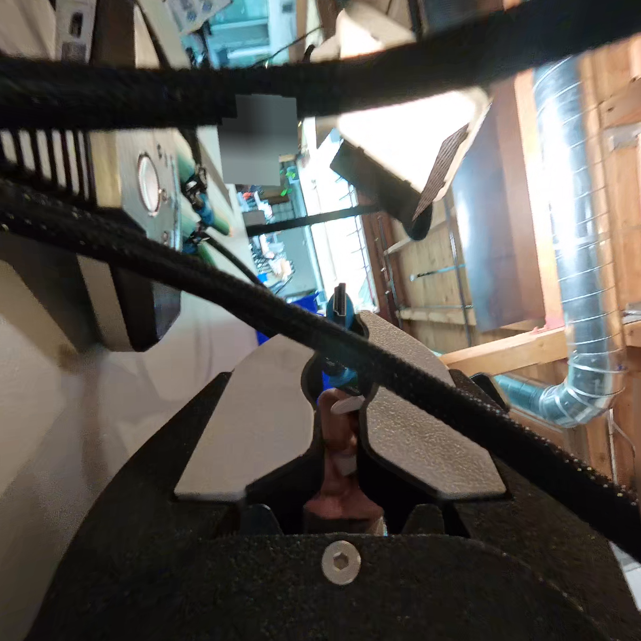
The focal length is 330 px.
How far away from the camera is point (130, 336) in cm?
10.5

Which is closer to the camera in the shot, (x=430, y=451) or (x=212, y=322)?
(x=430, y=451)

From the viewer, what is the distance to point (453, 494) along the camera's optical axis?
0.194ft

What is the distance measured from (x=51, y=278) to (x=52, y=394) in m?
0.03

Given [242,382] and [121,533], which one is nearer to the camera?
[121,533]

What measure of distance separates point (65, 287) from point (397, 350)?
0.328 ft

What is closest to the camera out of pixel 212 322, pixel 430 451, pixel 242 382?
pixel 430 451

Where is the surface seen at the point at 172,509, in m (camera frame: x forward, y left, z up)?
(0.060, 0.027, -0.036)

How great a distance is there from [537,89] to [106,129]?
225.9cm

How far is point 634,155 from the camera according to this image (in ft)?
6.41

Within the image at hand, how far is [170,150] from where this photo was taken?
0.13 meters

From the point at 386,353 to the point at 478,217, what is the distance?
2.49 m

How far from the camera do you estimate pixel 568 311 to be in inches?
66.61

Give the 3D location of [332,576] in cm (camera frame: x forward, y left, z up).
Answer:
(4.7, -0.2, -4.0)

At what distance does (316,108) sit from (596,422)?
2.82 meters

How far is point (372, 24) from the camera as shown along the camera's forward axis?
1.610 feet

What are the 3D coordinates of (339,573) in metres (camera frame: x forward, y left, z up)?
(0.050, -0.003, -0.041)

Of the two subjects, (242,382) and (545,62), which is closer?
(545,62)

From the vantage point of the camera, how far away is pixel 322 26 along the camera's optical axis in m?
5.18

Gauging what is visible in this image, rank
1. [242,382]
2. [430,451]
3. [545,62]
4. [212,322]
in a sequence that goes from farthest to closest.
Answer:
1. [212,322]
2. [242,382]
3. [430,451]
4. [545,62]

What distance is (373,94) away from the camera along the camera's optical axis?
4.9cm

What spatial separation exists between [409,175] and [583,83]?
5.225 ft

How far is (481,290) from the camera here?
2186 mm
